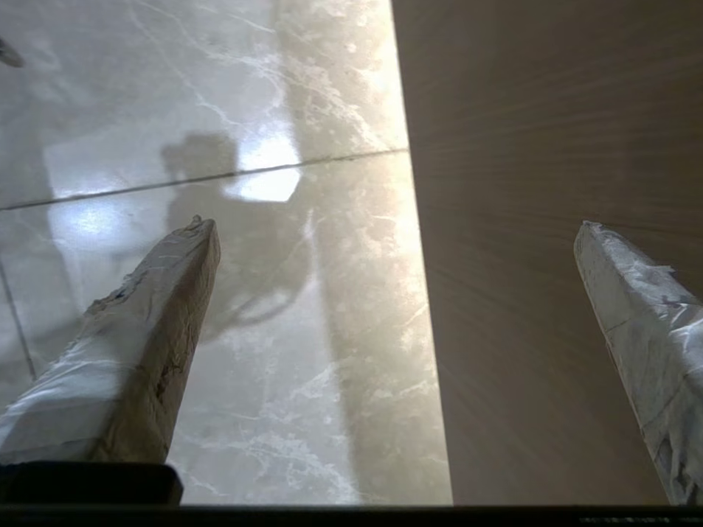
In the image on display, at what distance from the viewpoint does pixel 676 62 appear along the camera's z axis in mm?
128

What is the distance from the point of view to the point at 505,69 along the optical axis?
212 mm

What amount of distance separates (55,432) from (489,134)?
223 mm

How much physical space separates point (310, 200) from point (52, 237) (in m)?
0.285

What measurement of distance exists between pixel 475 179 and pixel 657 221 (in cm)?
12.5

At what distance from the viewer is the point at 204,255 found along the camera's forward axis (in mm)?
106

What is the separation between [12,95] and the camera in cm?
49.2

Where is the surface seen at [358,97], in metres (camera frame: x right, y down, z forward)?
(0.009, -0.196, 0.561)

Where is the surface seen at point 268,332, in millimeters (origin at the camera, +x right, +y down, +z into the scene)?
(-101, 84, 584)

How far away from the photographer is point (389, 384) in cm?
62.9

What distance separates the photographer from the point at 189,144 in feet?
1.746

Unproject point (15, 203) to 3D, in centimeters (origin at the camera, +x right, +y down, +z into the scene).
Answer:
(-35.6, -6.4, 50.8)

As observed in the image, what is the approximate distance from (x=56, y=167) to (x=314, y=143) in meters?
0.279

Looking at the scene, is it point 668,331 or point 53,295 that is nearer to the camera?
point 668,331

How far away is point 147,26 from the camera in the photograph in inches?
19.94

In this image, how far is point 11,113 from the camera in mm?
494

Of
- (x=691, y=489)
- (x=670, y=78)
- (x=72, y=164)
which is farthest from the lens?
(x=72, y=164)

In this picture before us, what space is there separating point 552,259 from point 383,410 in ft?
1.551

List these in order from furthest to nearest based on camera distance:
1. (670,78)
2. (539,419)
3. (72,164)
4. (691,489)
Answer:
1. (72,164)
2. (539,419)
3. (670,78)
4. (691,489)

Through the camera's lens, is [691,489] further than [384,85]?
No

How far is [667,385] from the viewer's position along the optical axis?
8.0 centimetres

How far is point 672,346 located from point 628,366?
15 millimetres

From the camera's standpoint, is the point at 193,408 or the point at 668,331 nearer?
the point at 668,331
